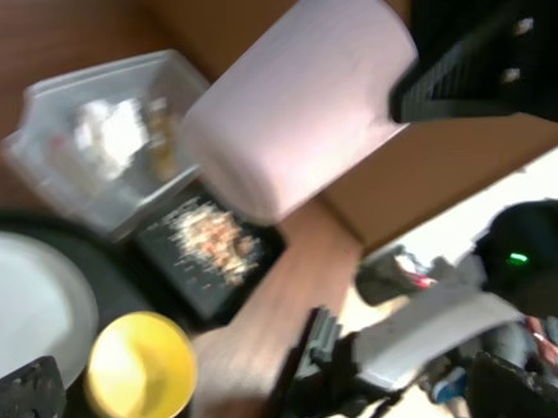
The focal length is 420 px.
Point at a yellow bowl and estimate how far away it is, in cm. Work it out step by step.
Pixel: (143, 370)
Opposite edges: (91, 358), (195, 382)
Size in pixels = √((195 − 91)² + (382 − 358)²) = 107 px
Actual size ≈ 12.0 cm
Distance = focal length × actual size ÷ size in pixels = 420 × 12.0 ÷ 107 = 47.1 cm
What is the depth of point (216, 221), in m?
0.711
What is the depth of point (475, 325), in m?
0.412
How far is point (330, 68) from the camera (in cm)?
16.4
